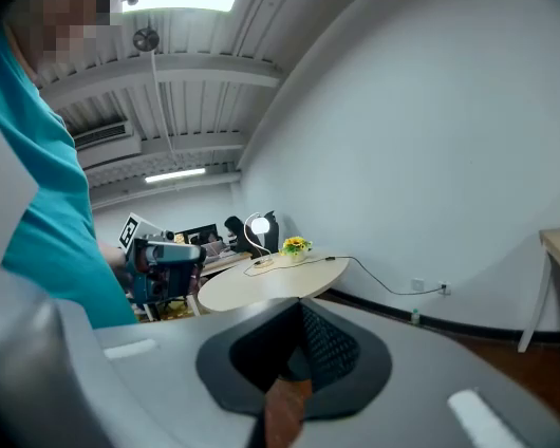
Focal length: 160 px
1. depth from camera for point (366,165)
115.2 cm
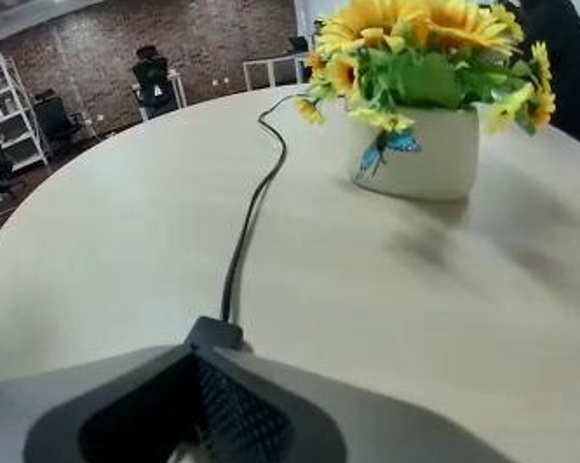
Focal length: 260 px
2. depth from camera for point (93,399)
5.5 cm
